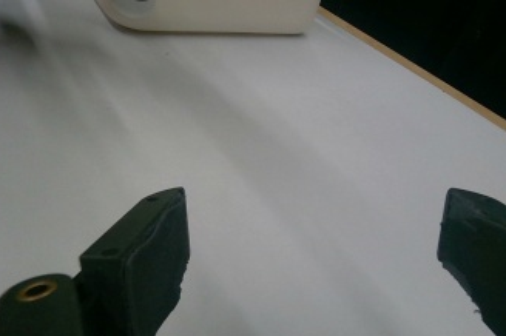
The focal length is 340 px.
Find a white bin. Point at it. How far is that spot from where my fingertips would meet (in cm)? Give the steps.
Where the fingertips would meet: pixel (311, 204), depth ≈ 11.2 cm
White bin: pixel (188, 16), depth ≈ 32.6 cm
Ahead = object depth − fingertip depth = 32.6 − 11.2 = 21.4 cm
Right of the fingertips ≈ -10.2 cm
Down from the fingertips ≈ -17.1 cm
Distance = √(ahead² + right² + down²) = √(21.4² + (-10.2)² + (-17.1)²) = 29.2 cm
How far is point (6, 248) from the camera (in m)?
0.14
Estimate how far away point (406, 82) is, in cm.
40.1
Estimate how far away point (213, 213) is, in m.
0.18
